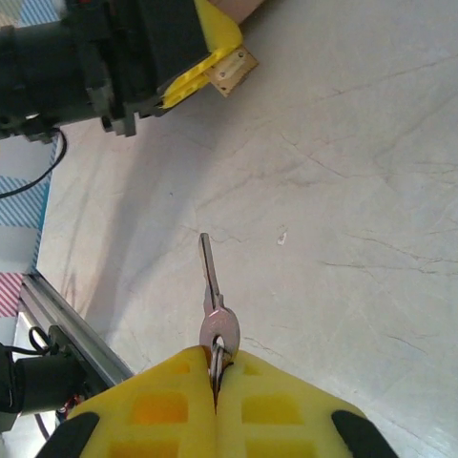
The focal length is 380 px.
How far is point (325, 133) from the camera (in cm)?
22.1
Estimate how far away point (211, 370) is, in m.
0.079
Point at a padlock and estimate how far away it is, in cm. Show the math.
Position in the image: (232, 67)
Edge pixels: (214, 86), (248, 53)
Span in pixels = √((248 − 214)² + (86 − 53)²) = 47 px
Real span ≈ 3.1 cm
Depth = focal length × real span / span in pixels = 380 × 3.1 / 47 = 25.1 cm
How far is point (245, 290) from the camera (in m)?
0.257
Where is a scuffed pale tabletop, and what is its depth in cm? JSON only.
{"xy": [385, 191], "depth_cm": 18.9}
